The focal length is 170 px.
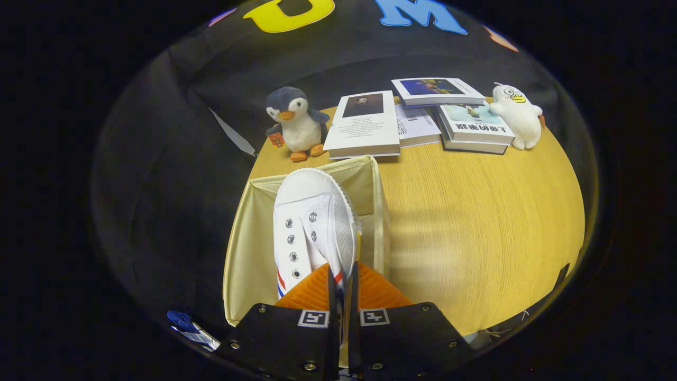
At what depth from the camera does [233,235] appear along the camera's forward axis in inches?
8.24

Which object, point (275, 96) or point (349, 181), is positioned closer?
point (349, 181)

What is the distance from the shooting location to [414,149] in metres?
0.376

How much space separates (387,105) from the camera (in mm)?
391

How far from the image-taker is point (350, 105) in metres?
0.441

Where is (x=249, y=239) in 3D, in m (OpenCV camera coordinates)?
(-0.145, 0.074, 0.232)

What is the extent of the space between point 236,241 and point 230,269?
5.0cm

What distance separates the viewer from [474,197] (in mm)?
276

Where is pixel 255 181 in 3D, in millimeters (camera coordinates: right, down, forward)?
(-139, -29, 249)

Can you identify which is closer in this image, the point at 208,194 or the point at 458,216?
the point at 458,216

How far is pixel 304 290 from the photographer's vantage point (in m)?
0.094

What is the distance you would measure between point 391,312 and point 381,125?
15.31 inches

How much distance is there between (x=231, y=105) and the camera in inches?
24.86

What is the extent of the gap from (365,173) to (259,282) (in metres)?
0.254

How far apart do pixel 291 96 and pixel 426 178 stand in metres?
0.368

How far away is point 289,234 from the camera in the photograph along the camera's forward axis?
0.478 ft

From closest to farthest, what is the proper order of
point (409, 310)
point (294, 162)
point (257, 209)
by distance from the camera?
point (409, 310) < point (257, 209) < point (294, 162)

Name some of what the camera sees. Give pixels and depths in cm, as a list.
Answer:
- open cream box [248, 238]: 23.1 cm
- worktop [476, 222]: 25.5 cm
- white shoe [312, 222]: 14.0 cm
